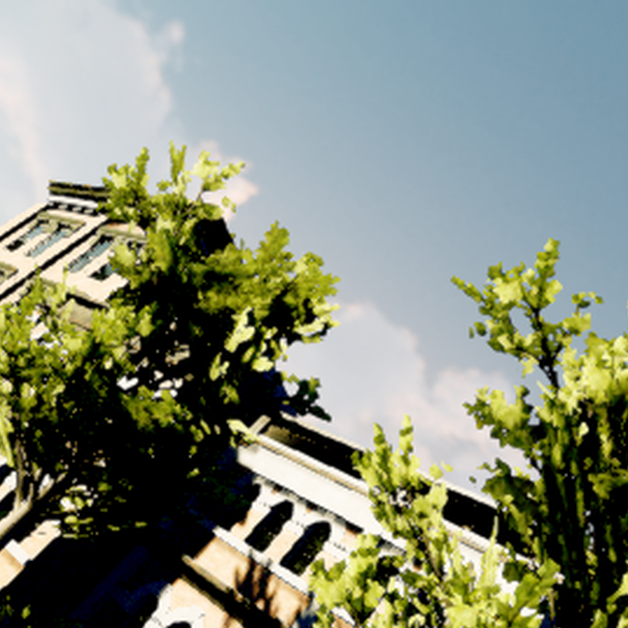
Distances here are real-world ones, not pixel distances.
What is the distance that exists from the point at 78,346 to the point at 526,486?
19.2ft

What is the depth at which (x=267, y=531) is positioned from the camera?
15090 mm

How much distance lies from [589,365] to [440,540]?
3.32 metres

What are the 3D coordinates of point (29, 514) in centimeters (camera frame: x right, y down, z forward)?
(-423, 287, 1135)

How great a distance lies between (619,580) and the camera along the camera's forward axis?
282 inches

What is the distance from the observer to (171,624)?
45.7 feet

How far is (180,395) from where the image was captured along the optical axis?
11.7 meters

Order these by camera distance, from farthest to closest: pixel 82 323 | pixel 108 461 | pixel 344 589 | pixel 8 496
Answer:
pixel 82 323 > pixel 8 496 > pixel 108 461 > pixel 344 589

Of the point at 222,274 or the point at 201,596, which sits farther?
the point at 201,596

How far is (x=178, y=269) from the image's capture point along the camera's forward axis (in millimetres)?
11588

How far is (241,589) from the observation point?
14.0m

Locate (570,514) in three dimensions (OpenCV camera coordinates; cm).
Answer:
(251, 191, 790)

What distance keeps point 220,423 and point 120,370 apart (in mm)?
1966

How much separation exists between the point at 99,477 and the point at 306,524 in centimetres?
479

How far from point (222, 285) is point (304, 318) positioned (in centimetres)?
236

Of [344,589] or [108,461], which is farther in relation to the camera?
[108,461]

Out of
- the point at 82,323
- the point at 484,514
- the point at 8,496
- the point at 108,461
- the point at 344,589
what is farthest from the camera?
the point at 82,323

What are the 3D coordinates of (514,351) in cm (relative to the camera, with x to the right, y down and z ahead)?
(216, 34, 840)

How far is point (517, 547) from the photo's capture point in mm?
12885

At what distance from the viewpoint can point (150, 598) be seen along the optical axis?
14666mm

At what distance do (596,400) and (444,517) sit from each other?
671cm

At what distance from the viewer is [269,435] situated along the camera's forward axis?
16.9 m

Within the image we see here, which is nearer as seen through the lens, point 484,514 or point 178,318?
point 178,318
